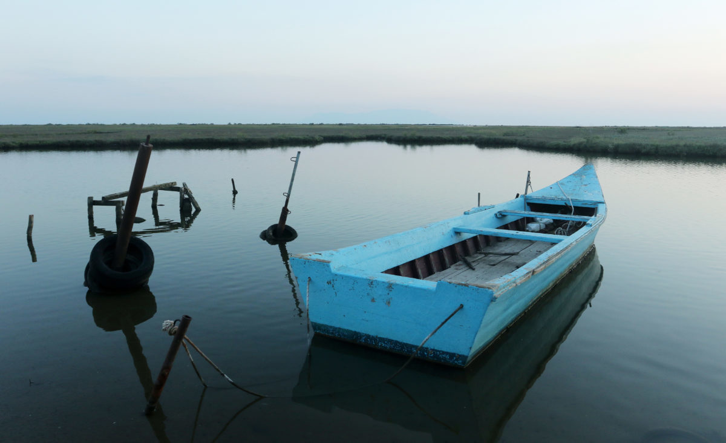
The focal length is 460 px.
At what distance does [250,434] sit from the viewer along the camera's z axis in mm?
4773

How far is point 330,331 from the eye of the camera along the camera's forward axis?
647cm

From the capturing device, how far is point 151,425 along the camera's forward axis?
487cm

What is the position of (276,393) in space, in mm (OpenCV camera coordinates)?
(-1038, 2050, 5551)

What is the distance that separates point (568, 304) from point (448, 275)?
239 centimetres

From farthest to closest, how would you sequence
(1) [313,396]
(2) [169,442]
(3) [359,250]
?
1. (3) [359,250]
2. (1) [313,396]
3. (2) [169,442]

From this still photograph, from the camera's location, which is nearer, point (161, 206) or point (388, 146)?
point (161, 206)

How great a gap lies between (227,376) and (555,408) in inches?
154

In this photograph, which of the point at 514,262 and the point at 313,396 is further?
the point at 514,262

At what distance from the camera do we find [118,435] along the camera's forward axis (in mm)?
4691

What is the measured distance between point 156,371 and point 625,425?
18.4ft

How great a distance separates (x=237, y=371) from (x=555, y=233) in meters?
8.93

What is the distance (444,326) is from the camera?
5.64 metres

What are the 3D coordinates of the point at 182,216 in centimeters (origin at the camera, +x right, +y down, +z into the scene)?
(-629, -16, 1617)

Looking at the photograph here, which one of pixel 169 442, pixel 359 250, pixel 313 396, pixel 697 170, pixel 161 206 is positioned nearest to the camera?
pixel 169 442

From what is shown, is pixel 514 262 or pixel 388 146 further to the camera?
pixel 388 146

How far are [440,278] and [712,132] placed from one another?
9292cm

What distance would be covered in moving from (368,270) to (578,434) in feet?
10.9

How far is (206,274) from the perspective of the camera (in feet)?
32.1

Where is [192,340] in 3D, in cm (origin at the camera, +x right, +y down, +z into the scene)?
(-254, 177, 690)

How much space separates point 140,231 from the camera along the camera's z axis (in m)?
14.2

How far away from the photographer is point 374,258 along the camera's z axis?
709 cm

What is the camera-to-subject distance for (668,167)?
101ft
